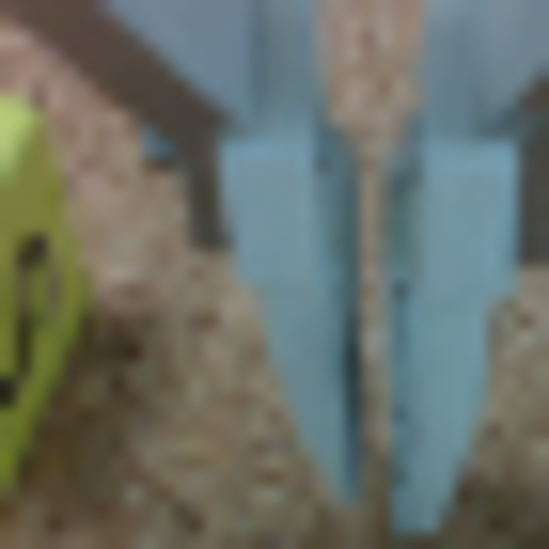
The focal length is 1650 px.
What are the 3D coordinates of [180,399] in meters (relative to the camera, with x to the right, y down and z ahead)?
(-0.012, 0.016, 0.208)

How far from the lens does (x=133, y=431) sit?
0.205m

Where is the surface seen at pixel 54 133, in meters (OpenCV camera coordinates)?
(-0.032, -0.020, 0.247)

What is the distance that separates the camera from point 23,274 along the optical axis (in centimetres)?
19.7

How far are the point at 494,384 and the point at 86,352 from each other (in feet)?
0.172

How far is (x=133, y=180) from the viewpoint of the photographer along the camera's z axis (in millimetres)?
238

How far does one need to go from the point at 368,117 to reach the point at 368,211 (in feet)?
0.072

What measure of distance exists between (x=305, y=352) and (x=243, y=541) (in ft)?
0.112

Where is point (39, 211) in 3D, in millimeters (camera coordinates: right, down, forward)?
(-27, -7, 199)

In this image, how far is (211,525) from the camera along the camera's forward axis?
194 millimetres

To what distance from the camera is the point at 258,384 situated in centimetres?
20.9

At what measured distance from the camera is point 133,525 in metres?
0.194

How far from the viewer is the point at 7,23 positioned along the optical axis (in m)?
0.266

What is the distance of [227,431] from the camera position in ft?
0.668

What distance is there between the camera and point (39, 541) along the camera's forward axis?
19.4 centimetres
